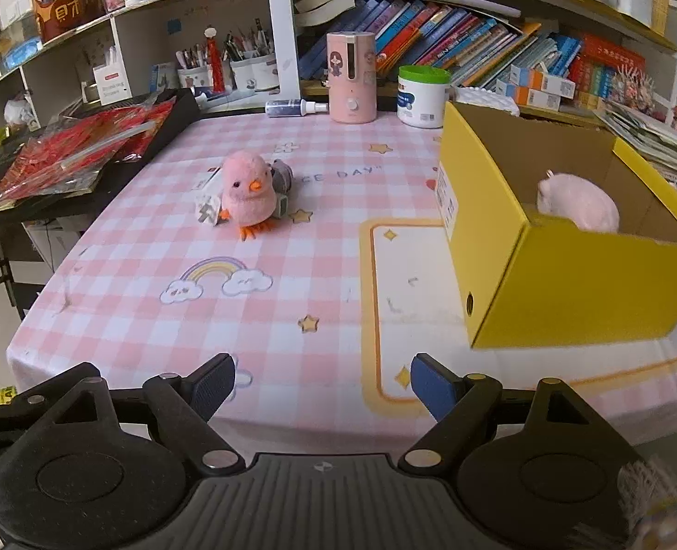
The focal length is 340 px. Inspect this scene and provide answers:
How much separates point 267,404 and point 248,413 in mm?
15

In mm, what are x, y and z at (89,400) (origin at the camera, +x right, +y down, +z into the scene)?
(-64, 33, 68)

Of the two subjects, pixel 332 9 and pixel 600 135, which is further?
pixel 332 9

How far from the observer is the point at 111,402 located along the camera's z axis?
0.067 meters

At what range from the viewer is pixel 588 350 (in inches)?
9.53

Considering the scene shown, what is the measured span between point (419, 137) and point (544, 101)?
0.364 meters

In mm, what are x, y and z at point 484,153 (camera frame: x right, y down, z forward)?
(109, -89, 228)

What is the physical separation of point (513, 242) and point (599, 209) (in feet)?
0.638

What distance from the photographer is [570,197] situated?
0.302m

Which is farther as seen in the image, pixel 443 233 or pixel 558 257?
pixel 443 233

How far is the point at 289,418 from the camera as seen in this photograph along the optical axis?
218mm

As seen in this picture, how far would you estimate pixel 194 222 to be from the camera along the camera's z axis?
37.9 centimetres

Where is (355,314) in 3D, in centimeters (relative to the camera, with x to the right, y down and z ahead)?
(1.4, 3.2, 28.0)

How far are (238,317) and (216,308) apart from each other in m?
0.025

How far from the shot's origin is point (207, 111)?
2.318 feet

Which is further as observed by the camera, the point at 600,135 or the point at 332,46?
the point at 332,46

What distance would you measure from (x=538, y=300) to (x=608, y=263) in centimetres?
5.8

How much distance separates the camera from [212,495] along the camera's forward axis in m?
0.045

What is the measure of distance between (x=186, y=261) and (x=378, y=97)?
0.551m

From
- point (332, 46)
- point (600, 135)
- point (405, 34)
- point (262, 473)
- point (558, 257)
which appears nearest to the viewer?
point (262, 473)

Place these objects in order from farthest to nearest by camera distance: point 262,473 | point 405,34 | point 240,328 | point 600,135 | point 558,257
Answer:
point 405,34, point 600,135, point 240,328, point 558,257, point 262,473

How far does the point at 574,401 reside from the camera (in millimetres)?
71

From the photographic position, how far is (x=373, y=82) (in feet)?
1.781
